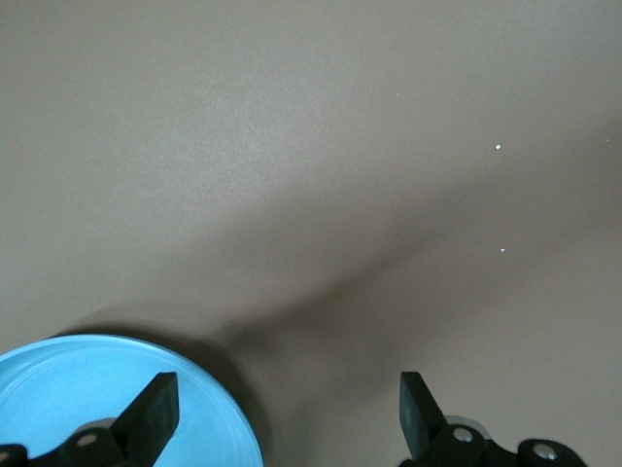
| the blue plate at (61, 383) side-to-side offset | 0.145 m left |
